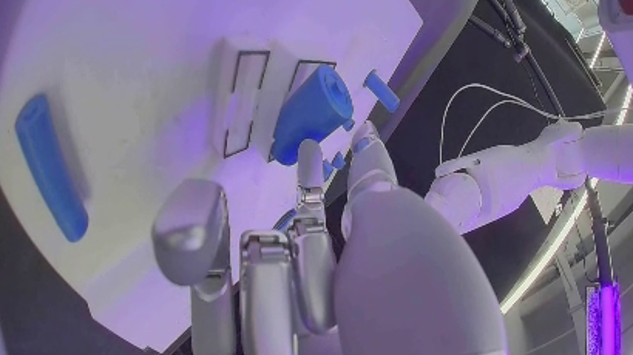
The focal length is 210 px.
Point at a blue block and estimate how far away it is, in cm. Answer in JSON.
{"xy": [323, 104], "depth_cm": 11.1}
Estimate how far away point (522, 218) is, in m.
0.886
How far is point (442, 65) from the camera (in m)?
0.595
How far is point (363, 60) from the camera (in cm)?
18.8
